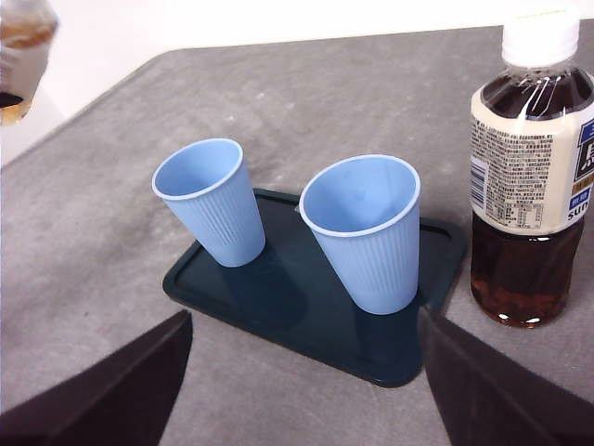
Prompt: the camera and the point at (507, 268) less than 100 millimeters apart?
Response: no

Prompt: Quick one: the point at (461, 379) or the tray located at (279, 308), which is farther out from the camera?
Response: the tray located at (279, 308)

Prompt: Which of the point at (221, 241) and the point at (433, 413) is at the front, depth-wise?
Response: the point at (433, 413)

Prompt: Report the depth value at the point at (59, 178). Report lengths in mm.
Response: about 662 millimeters

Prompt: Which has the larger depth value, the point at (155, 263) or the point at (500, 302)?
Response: the point at (155, 263)

